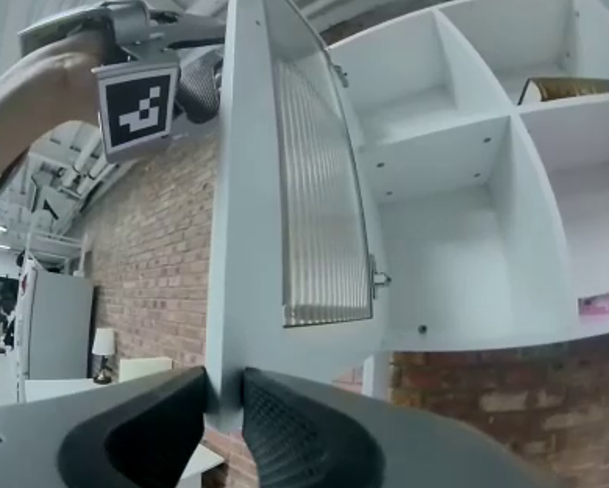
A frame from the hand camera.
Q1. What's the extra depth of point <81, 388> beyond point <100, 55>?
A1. Approximately 0.748 metres.

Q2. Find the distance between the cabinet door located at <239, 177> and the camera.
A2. Approximately 0.119 metres.

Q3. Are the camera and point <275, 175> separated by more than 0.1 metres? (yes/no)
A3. Yes.

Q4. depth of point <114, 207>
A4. Approximately 1.642 metres.

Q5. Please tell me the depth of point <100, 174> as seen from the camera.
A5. Approximately 1.560 metres.

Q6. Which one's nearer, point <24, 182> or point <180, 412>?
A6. Point <180, 412>.

